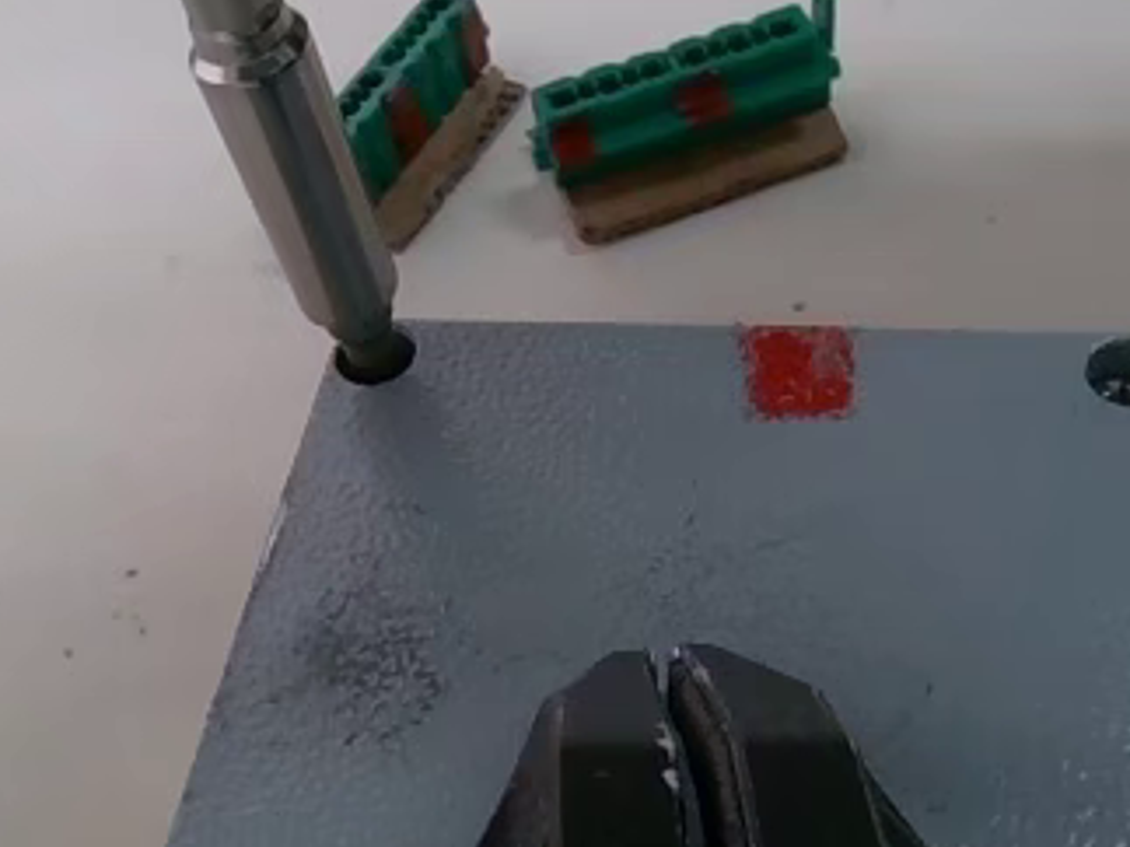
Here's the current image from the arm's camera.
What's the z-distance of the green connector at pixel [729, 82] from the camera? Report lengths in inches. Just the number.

8.1

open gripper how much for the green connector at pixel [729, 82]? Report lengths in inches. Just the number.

0.6

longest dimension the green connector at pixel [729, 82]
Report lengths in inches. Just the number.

1.9

